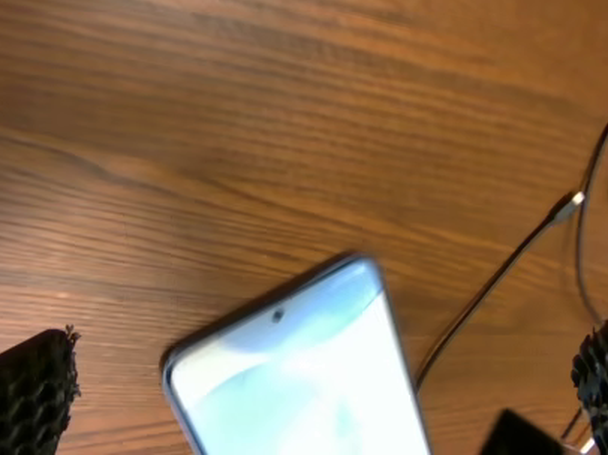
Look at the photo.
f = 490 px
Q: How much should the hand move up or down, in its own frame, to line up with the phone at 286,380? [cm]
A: The up/down move of the end effector in its own frame that lines it up with the phone at 286,380 is 20.2 cm down.
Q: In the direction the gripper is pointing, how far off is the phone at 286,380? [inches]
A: In the gripper's forward direction, the gap from the tips to the phone at 286,380 measures 7.0 in.
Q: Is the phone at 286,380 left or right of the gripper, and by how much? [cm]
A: Compared with the fingertips, the phone at 286,380 sits off to the side by 2.0 cm to the left.
